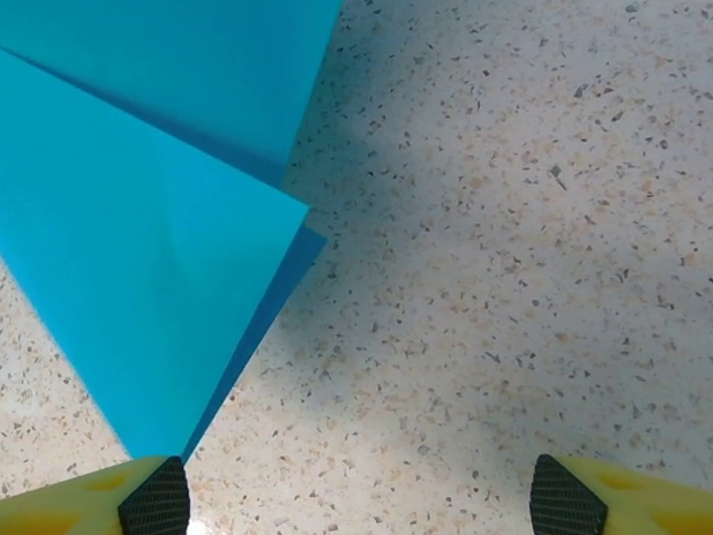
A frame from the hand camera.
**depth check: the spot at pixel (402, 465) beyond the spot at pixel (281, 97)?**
Yes

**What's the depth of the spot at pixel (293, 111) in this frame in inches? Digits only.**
5.0

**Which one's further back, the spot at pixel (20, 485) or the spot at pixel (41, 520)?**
spot at pixel (20, 485)

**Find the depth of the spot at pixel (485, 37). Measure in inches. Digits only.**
8.2

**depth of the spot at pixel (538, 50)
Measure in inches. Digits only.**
7.9

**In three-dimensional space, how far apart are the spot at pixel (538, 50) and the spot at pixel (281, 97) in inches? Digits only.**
4.8

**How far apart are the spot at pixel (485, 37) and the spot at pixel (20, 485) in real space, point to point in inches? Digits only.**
10.3

